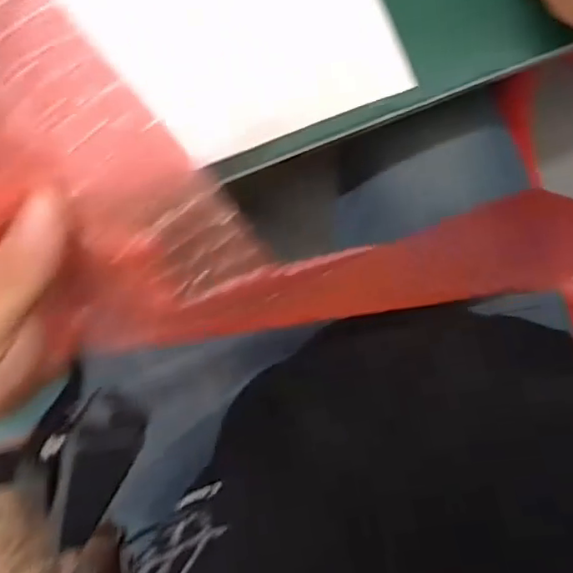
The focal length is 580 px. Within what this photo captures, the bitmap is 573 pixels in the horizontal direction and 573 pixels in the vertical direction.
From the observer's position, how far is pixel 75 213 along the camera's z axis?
0.191 metres

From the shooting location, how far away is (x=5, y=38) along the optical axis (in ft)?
0.543

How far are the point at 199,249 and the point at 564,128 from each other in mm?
1207

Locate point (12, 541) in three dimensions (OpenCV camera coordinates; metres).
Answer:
(-0.127, 0.114, 0.308)

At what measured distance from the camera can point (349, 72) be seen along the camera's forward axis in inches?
15.89

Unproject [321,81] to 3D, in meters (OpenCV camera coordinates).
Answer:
(0.027, -0.154, 0.409)

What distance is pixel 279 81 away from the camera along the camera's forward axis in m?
0.415

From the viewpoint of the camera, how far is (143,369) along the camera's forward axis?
0.522 metres

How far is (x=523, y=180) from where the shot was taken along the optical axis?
0.596 meters

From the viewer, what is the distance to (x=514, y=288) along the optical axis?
1.572ft

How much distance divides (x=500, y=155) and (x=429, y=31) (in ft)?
0.589

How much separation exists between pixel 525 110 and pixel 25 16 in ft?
3.089

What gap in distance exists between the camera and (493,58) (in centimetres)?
42.8

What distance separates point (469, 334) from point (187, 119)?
0.917ft

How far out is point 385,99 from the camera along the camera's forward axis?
403 mm

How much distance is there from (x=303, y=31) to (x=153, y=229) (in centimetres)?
27.7

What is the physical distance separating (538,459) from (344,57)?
0.329 metres

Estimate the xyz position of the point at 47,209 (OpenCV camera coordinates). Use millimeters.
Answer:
(-75, -26, 189)
